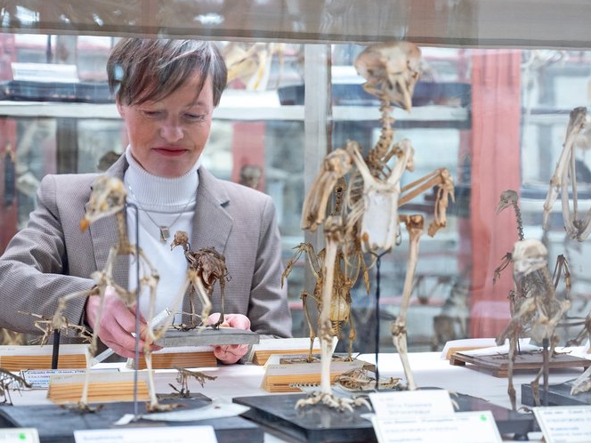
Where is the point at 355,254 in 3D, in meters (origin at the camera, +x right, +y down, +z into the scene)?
(0.09, 0.05, 1.47)

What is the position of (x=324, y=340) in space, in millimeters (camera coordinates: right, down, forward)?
(41, 167, 1386)

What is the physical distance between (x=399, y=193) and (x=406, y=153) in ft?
0.20

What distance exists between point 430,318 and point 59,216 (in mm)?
791

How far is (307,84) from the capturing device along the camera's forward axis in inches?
93.1

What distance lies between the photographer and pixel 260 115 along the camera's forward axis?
105 inches

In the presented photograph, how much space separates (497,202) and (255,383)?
0.54 meters

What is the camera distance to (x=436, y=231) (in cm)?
149

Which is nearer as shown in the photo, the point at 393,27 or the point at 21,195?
the point at 393,27

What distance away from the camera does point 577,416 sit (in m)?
1.35

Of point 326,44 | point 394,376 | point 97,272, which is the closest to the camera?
point 97,272

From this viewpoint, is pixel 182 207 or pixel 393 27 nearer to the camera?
pixel 393 27

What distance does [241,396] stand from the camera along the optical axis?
5.02 ft

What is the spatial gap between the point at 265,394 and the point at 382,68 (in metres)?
0.56

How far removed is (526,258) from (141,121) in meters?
0.90

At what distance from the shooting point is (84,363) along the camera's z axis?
1.82m

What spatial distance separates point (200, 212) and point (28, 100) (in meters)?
0.44

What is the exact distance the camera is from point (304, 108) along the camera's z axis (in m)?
2.52

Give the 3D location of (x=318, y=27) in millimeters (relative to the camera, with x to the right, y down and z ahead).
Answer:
(40, -343, 1742)

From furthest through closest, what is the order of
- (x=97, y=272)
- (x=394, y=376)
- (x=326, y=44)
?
(x=326, y=44)
(x=394, y=376)
(x=97, y=272)

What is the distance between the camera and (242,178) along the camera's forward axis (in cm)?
261

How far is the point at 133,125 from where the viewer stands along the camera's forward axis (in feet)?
6.77
